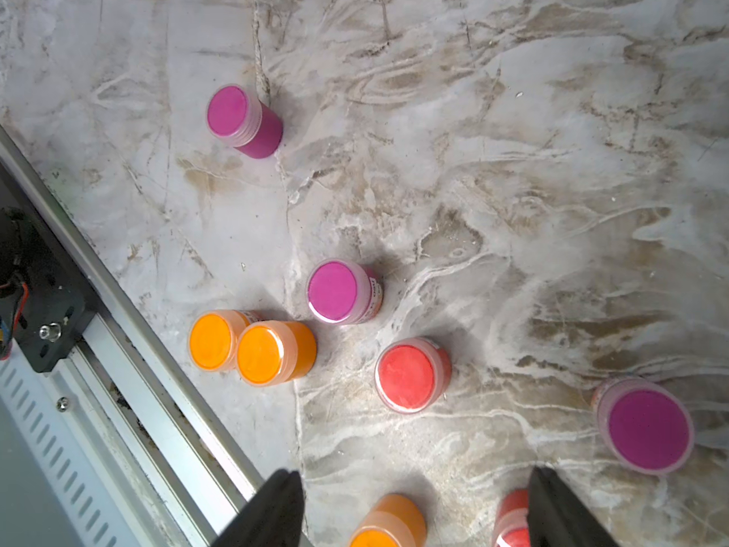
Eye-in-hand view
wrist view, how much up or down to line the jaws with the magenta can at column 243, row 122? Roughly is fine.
You need 6 centimetres up.

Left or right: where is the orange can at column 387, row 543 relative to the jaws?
Confirmed: left.

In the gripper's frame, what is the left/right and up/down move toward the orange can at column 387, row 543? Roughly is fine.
In the tool frame, pointing the fingers straight at the orange can at column 387, row 543 calls for a shift of 1 centimetre left and 10 centimetres down.

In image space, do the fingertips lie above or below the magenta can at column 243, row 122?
In the 2D image, the fingertips are below the magenta can at column 243, row 122.

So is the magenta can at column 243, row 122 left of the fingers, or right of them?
I'd say left.

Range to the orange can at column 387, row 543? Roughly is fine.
The camera is 18 centimetres from the orange can at column 387, row 543.

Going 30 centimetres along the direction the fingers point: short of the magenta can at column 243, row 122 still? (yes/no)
no

